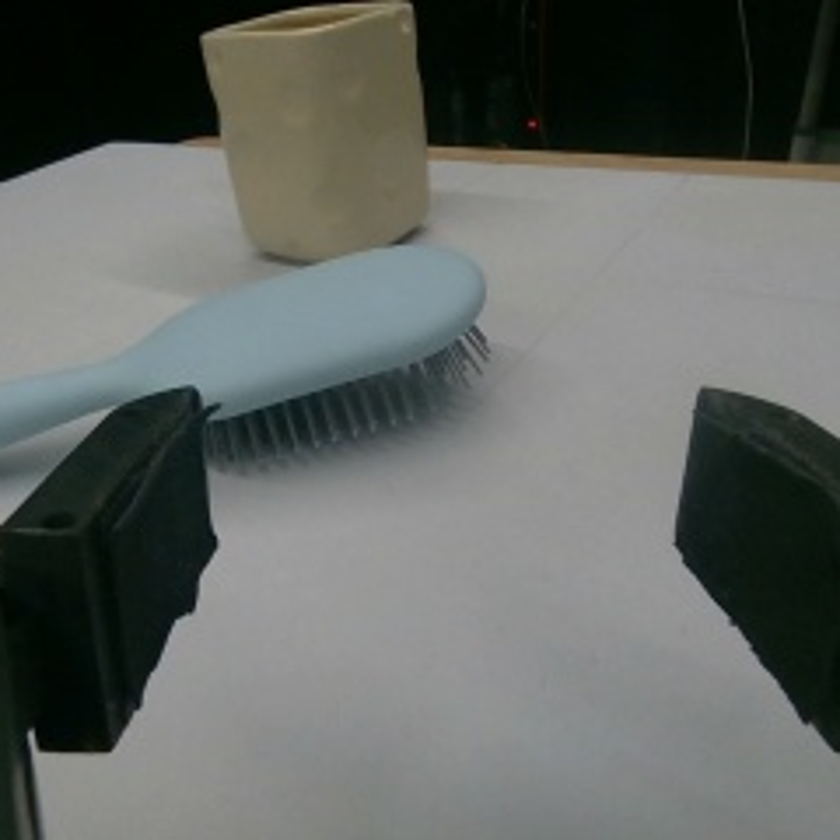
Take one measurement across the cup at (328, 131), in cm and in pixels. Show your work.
Physical size ≈ 9.4 cm
Endpoints: (225, 149), (422, 116)
Apparent size = sqrt((422 - 225)^2 + (149 - 116)^2) = 200 px
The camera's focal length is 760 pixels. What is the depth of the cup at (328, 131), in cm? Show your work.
Distance = focal length * physical size / apparent size = 760 * 9.4 / 200 = 35.7 cm
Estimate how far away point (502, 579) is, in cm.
18.9
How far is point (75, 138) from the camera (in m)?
1.102
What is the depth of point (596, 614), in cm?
17.6
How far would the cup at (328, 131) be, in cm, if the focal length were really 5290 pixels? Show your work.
Distance = focal length * physical size / apparent size = 5290 * 9.4 / 200 = 248.6 cm
